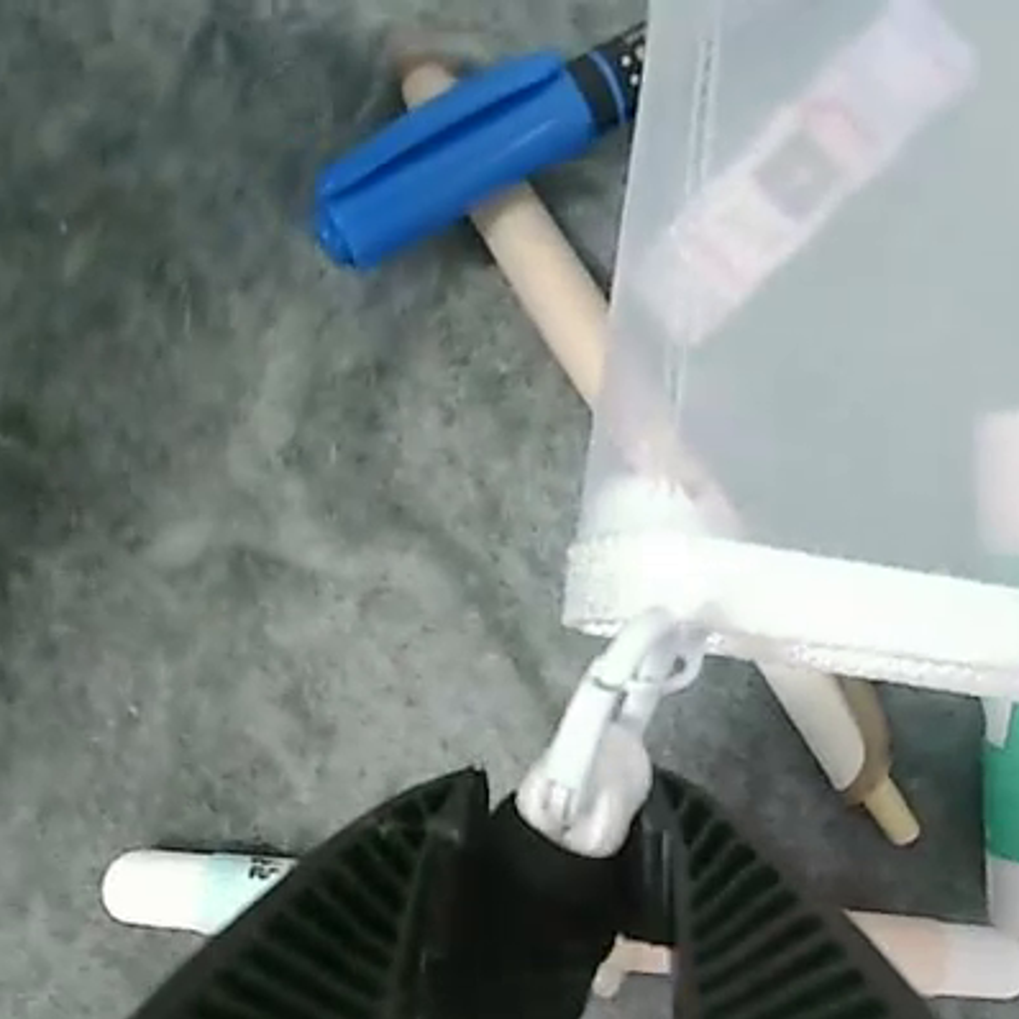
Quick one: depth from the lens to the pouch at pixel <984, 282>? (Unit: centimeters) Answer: About 18.4 centimeters from the camera.
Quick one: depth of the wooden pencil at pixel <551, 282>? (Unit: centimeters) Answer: About 17.7 centimeters from the camera.
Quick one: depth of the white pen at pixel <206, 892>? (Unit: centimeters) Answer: About 17.5 centimeters from the camera.
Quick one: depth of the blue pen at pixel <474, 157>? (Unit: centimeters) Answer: About 17.3 centimeters from the camera.
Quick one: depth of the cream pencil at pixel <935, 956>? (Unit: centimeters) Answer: About 18.4 centimeters from the camera.
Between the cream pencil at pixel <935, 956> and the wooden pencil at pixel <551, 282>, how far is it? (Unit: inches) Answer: That's roughly 4.8 inches.
